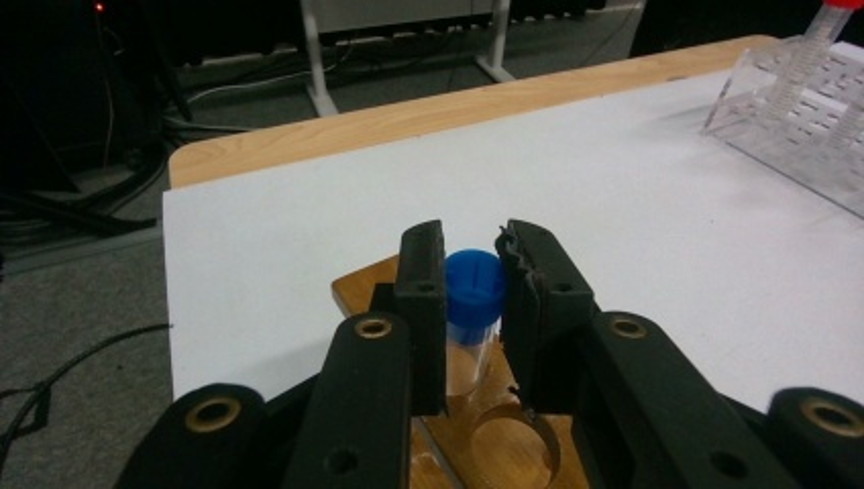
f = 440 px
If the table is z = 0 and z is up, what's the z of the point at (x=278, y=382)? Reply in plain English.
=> Its height is 0.0 cm.
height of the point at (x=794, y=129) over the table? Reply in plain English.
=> Its height is 3.5 cm.
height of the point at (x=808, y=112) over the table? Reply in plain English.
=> It's 5.0 cm up.
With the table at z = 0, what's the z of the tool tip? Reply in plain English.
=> The drop is 11.7 cm.
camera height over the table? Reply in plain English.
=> The camera is at 20.2 cm.
